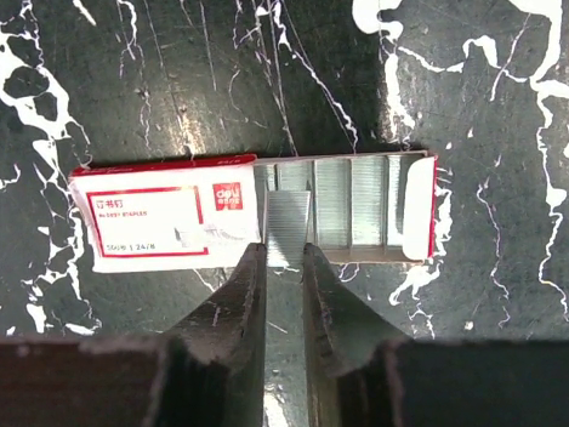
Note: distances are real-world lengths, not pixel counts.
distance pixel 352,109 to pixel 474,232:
2.5 inches
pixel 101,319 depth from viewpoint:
8.1 inches
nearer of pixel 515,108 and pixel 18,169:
Pixel 515,108
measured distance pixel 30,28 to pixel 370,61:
4.7 inches
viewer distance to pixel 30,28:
6.5 inches
